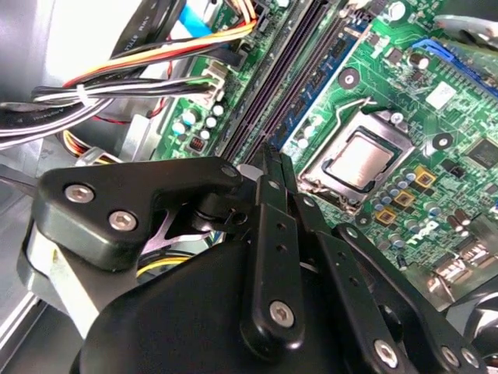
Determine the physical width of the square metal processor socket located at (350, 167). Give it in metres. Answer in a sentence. The real width of the square metal processor socket located at (350, 167) is roughly 0.032 m.
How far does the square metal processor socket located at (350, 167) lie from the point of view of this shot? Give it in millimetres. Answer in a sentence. The z-distance from the camera to the square metal processor socket located at (350, 167) is 200 mm.
